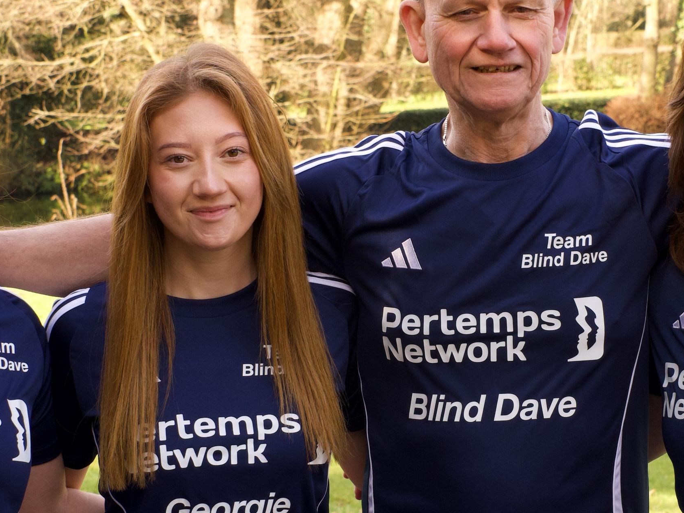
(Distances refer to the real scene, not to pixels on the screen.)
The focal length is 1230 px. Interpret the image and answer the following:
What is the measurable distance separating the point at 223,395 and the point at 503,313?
2.28ft

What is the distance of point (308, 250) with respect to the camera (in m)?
3.20

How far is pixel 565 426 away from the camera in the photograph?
2.93 meters

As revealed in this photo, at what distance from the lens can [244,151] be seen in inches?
114

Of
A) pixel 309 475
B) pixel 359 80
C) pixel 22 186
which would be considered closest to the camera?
pixel 309 475

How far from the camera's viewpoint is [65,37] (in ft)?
66.3

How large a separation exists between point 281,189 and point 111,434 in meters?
0.70

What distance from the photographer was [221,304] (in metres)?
2.93

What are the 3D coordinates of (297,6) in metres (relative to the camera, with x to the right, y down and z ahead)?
(-0.68, -3.82, 18.81)

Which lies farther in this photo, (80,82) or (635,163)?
(80,82)

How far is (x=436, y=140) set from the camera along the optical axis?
3.22 meters

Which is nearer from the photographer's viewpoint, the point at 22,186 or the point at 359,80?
the point at 359,80

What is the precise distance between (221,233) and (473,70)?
75 centimetres

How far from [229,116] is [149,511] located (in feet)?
3.00

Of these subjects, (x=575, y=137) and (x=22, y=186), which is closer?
(x=575, y=137)

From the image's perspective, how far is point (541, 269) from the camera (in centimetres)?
297

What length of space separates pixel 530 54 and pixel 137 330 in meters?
1.16

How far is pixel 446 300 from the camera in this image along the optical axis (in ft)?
9.79

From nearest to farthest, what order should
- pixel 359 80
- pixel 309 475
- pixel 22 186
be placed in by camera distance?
pixel 309 475, pixel 359 80, pixel 22 186

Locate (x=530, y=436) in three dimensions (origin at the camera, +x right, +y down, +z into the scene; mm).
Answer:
(448, 428, 2918)

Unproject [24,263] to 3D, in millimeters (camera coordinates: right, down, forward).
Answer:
(-802, 18, 3127)

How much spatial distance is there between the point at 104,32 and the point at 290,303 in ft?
60.0

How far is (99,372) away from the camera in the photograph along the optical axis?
2880 mm
